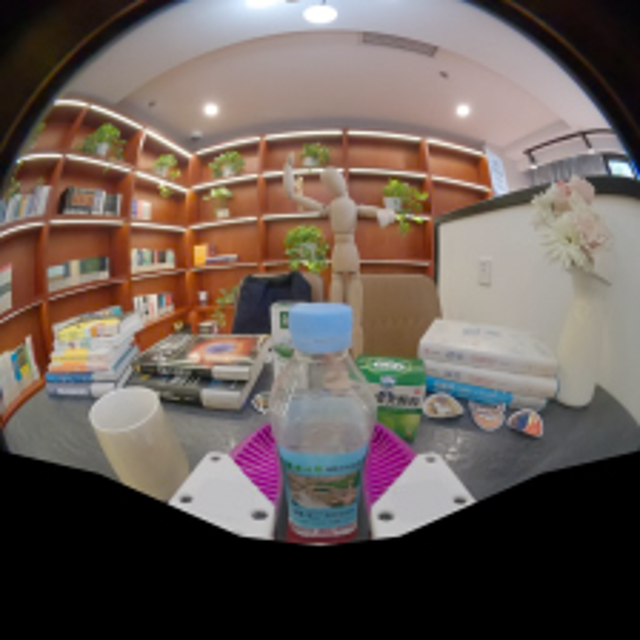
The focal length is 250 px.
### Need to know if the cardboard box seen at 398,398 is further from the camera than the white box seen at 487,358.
No

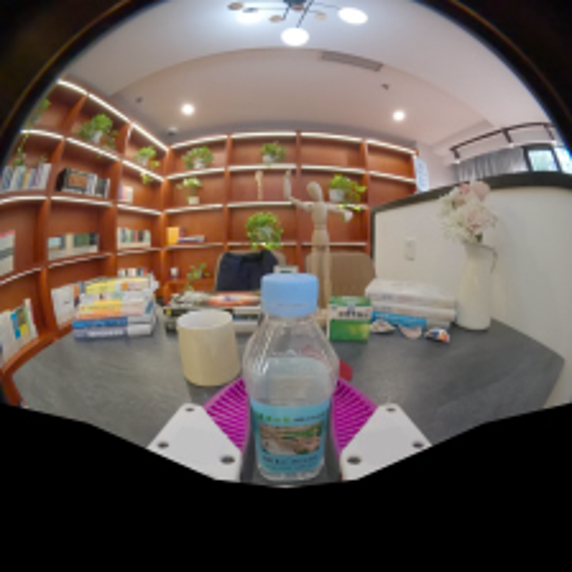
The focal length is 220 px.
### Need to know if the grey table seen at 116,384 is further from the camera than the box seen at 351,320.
No

